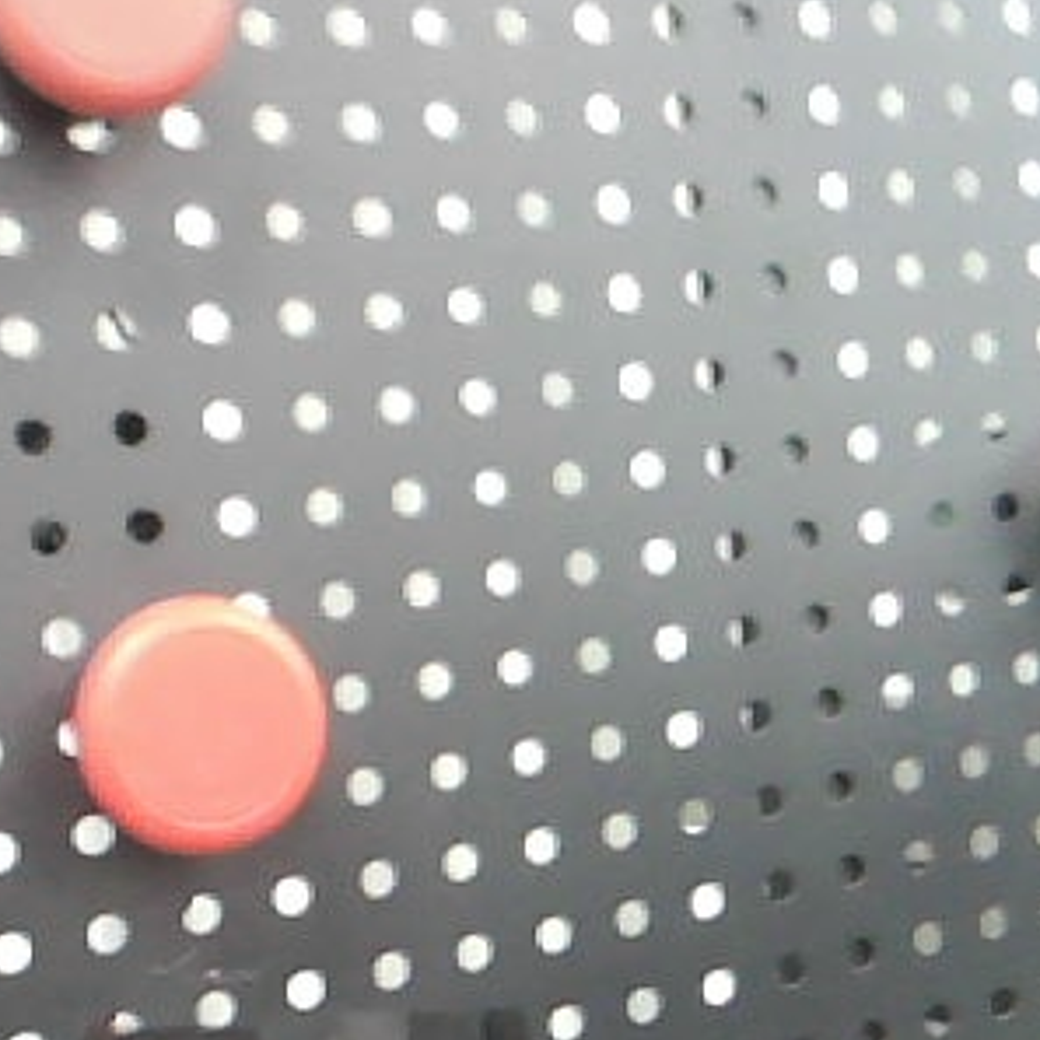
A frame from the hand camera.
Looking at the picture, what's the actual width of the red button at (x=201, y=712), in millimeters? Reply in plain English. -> The red button at (x=201, y=712) has a width of 38 mm.
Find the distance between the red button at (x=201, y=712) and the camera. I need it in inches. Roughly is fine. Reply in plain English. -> From where the picture was taken, the red button at (x=201, y=712) is about 10 in away.
